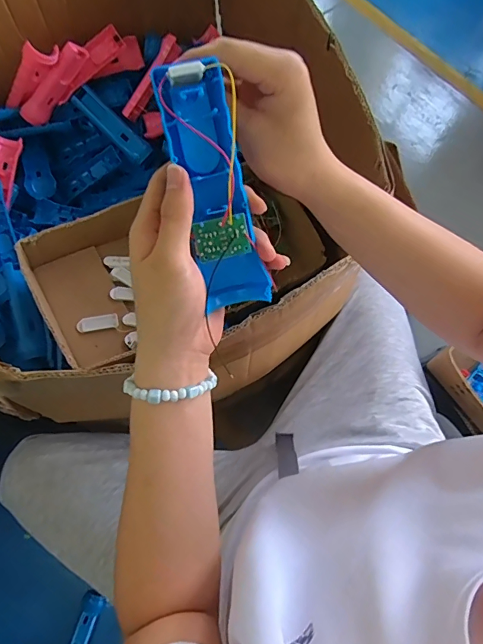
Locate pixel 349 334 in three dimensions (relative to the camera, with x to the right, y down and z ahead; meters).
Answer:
(0.169, 0.019, 0.675)

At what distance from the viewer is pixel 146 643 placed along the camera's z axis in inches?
11.75

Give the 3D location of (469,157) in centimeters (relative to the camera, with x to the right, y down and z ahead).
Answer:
(80.1, -58.0, 151.5)

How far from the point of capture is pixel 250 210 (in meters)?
0.285

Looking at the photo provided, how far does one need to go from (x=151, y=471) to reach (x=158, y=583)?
0.083m

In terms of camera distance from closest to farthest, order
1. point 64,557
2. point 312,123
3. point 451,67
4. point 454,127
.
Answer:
point 312,123, point 64,557, point 454,127, point 451,67

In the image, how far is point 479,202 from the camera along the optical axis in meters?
1.555

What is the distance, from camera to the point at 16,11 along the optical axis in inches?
26.74

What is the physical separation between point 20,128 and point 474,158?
143.6cm

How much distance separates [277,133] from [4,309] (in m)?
0.551

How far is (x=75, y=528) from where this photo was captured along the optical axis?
0.558m

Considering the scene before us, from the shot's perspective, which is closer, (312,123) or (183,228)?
(183,228)

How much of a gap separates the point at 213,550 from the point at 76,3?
84.1cm

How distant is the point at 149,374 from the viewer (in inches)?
11.27

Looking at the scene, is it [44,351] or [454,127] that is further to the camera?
[454,127]

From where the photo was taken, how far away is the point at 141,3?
2.438ft

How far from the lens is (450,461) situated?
0.317 m

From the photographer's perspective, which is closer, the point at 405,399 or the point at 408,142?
the point at 405,399

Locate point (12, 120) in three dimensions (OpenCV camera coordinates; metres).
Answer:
(-0.400, -0.352, 0.751)

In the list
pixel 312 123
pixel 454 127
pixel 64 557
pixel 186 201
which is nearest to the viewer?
pixel 186 201

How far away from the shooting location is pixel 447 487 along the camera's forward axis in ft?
0.961

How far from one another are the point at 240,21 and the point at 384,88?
3.581ft

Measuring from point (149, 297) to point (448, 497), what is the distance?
23.1cm
